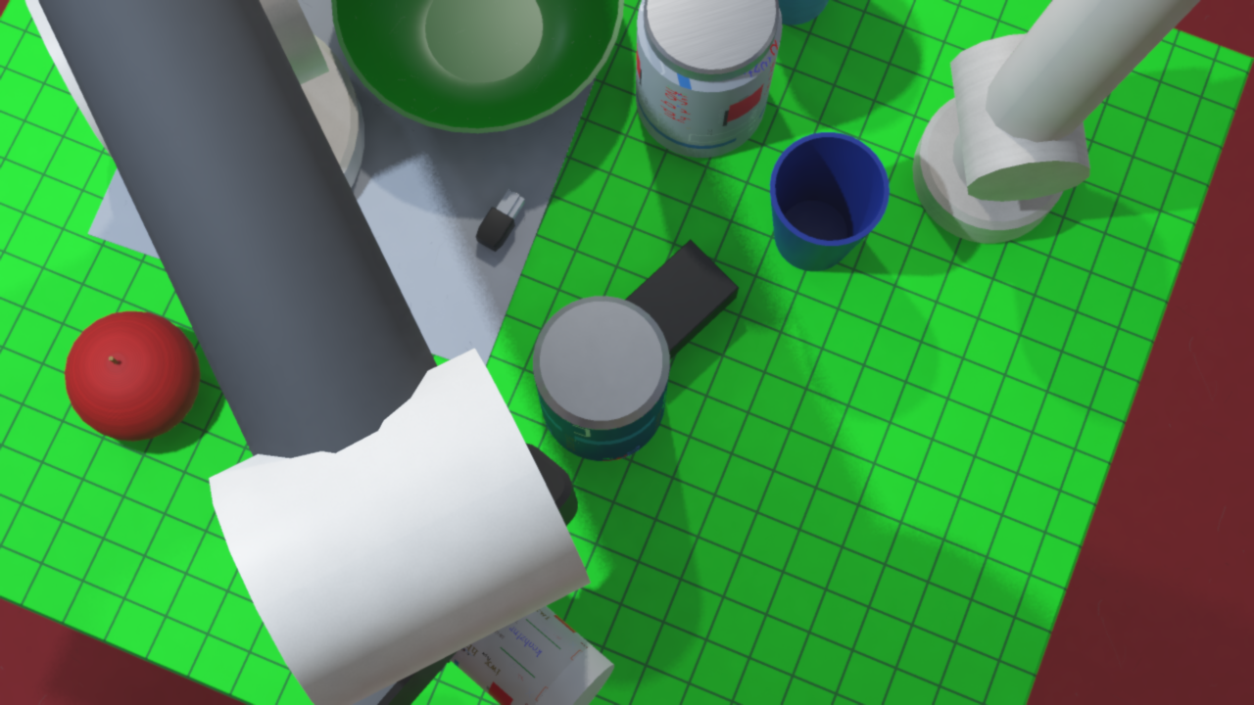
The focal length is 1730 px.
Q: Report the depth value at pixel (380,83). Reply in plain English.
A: Looks like 104.2 centimetres.
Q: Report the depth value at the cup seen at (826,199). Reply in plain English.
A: Looks like 105.5 centimetres.
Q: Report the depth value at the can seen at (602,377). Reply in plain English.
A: Looks like 92.6 centimetres.
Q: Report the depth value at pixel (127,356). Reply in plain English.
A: Looks like 96.9 centimetres.
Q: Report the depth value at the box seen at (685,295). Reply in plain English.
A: Looks like 102.4 centimetres.
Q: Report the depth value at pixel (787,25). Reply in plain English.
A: Looks like 109.1 centimetres.
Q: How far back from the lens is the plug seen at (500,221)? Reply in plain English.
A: 104.5 centimetres.
